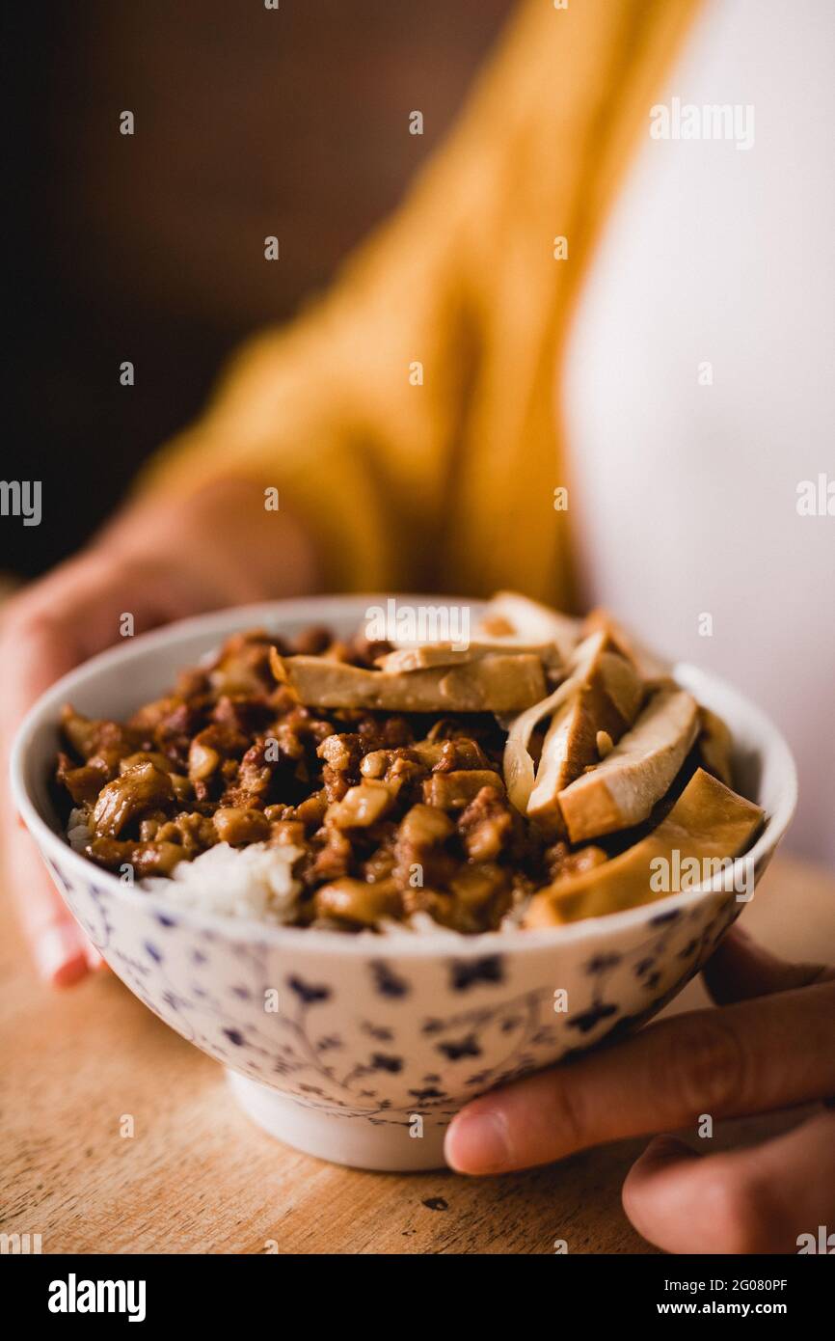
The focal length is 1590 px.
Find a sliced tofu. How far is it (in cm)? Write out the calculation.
Location: (416, 685)
Opposite edges: (277, 677), (545, 685)
Size in the image = √((545 − 277)² + (685 − 677)²) = 268 px
Actual size ≈ 4.8 cm
Distance = focal length × actual size / size in the image = 1590 × 4.8 / 268 = 28.5 cm
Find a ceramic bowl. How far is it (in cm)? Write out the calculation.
Location: (377, 994)
Opposite edges: (55, 881), (666, 999)
Size in the image = √((666 − 55)² + (999 − 881)²) = 622 px
Actual size ≈ 9.4 cm
Distance = focal length × actual size / size in the image = 1590 × 9.4 / 622 = 24.0 cm
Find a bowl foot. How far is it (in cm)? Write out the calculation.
Location: (339, 1132)
Opposite edges: (232, 1092), (444, 1164)
Size in the image = √((444 − 232)² + (1164 − 1092)²) = 224 px
Actual size ≈ 3.8 cm
Distance = focal length × actual size / size in the image = 1590 × 3.8 / 224 = 27.0 cm
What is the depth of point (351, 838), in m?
0.256
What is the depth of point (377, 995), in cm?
22.9
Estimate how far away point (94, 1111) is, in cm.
28.9
